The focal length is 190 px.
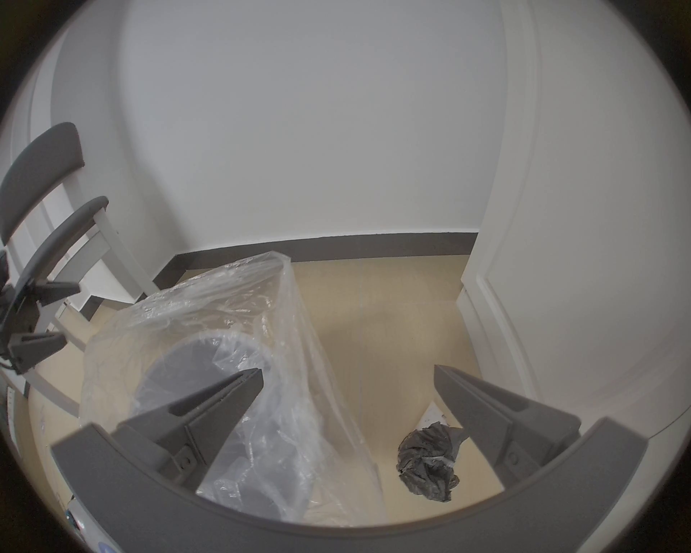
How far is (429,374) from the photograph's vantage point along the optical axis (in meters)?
0.34

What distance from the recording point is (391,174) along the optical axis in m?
0.43

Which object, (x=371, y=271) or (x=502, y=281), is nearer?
(x=502, y=281)

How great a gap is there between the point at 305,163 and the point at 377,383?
21.11 inches

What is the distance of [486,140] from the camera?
33.5 centimetres

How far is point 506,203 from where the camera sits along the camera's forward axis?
0.22 meters

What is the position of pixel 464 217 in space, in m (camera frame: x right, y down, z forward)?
(0.368, -0.182, 0.499)

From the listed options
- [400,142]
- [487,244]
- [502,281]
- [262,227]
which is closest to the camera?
[502,281]

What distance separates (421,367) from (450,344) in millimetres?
91

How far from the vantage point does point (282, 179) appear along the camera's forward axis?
0.45 meters

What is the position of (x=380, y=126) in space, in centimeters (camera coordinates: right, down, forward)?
(8.1, -34.9, 35.6)

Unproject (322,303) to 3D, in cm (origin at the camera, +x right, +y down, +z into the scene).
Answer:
(-6.3, 7.1, 50.3)

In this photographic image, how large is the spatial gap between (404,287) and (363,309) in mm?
139

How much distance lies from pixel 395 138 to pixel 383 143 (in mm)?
32

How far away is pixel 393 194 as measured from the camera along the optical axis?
1.558 feet

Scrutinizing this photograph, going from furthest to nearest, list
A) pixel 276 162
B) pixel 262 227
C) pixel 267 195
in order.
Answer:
pixel 262 227 → pixel 267 195 → pixel 276 162

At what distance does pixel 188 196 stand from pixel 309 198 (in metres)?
0.43

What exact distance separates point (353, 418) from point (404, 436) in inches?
3.87

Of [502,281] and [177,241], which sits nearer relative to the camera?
[502,281]

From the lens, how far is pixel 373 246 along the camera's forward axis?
0.59 m

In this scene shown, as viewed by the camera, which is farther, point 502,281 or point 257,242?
point 257,242

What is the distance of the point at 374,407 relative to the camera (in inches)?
11.98

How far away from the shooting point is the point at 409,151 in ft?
1.28
